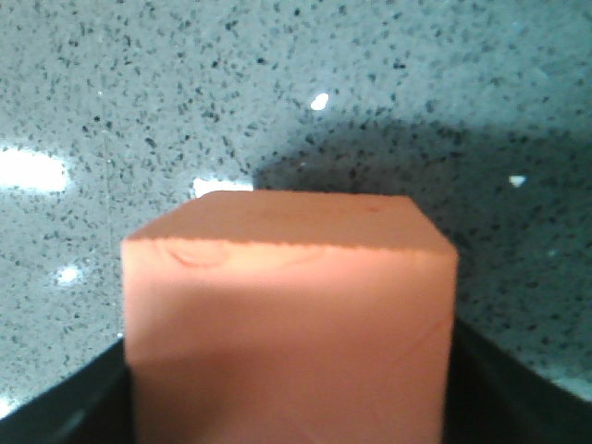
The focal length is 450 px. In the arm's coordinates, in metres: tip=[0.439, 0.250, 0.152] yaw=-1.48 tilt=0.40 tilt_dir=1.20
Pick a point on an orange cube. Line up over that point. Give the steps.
Orange cube: at (289, 315)
Where the gripper would land: (304, 336)
Error right in the image: about 0.011 m (as if seen from straight overhead; perspective puts the point's pixel left of the landing spot)
Error up in the image: about 0.022 m
Image right, in the arm's axes = (cos(yaw), sin(yaw)) = (cos(-1.48), sin(-1.48)) = (0.091, -0.996)
Image up, in the arm's axes = (-sin(yaw), cos(yaw)) = (0.996, 0.091)
Move = error right * image right + error up * image up = 0.011 * (0.091, -0.996) + 0.022 * (0.996, 0.091) = (0.023, -0.009) m
New position = tip + move = (0.439, 0.250) + (0.023, -0.009) = (0.462, 0.241) m
Length of the move = sqrt(0.023^2 + (-0.009)^2) = 0.025 m
Lined up before moving (within 0.02 m)? 0.025 >= 0.02, so no
